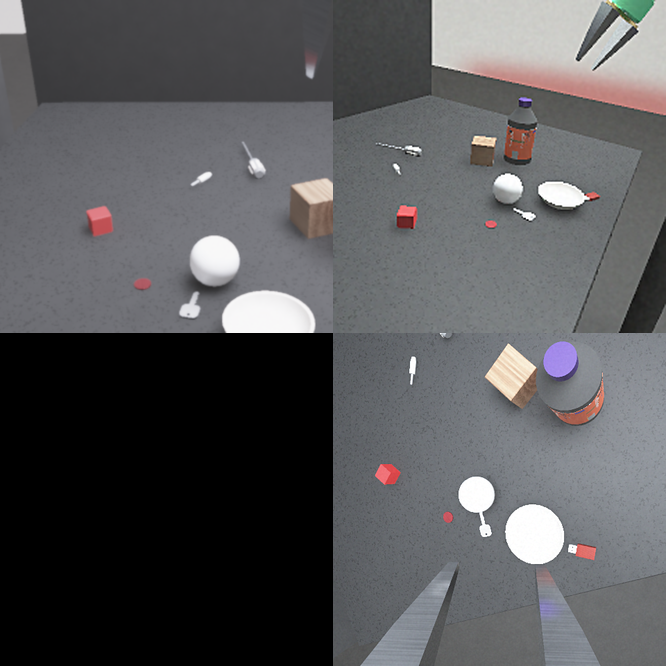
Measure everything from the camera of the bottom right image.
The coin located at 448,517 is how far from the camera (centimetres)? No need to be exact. 48
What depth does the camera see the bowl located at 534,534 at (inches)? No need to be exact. 16
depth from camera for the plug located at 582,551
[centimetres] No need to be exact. 39
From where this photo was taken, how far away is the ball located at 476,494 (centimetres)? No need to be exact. 39
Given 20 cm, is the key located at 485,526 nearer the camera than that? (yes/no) No.
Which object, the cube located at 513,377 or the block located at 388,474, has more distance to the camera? block
